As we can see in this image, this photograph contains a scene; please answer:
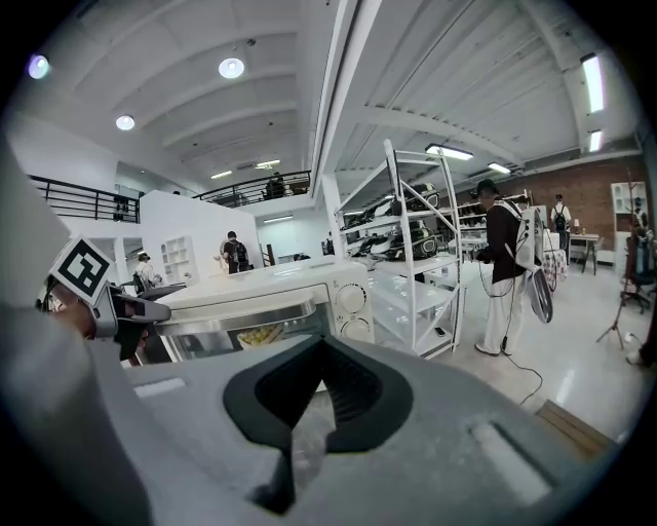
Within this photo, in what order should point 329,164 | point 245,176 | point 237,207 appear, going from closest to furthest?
point 329,164
point 237,207
point 245,176

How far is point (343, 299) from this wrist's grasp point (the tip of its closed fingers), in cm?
14.2

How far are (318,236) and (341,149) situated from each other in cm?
386.0

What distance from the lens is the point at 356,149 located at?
2394mm

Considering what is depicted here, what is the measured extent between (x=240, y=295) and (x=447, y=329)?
2.296 metres

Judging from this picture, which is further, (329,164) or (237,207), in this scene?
(237,207)

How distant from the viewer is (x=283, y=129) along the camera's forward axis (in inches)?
183.00

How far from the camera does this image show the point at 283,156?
613.4 centimetres

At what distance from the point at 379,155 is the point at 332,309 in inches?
134.70

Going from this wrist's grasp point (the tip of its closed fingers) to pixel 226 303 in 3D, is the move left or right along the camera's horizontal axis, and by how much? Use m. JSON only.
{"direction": "left", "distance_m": 0.153}

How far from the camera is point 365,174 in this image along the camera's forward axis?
3404 millimetres

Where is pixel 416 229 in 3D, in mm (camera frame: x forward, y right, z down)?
(1329, 843, -282)

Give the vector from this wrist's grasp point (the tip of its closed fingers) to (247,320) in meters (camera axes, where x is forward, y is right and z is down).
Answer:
(0.079, -0.098, 0.027)

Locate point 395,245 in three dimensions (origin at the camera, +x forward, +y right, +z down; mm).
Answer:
(1427, 670, -141)

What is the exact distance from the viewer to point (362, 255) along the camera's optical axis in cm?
207.7

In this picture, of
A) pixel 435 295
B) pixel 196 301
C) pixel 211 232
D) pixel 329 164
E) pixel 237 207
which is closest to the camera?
pixel 196 301

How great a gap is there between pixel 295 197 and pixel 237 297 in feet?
16.901

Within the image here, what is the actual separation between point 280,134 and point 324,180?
4153 mm

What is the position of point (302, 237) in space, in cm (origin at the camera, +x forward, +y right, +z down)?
(562.7, -89.3, -80.0)

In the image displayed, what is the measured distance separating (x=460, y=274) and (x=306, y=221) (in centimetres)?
511.3

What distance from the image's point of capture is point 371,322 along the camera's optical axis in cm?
26.0

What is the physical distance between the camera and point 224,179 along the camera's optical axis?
6.079 metres

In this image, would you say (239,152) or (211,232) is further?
(239,152)

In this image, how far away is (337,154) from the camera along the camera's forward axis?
6.865 feet

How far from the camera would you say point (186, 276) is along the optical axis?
10.461ft

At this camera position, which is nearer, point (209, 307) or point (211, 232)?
point (209, 307)

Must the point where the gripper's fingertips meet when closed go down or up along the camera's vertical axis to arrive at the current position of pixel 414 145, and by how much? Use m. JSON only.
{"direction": "up", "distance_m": 2.185}
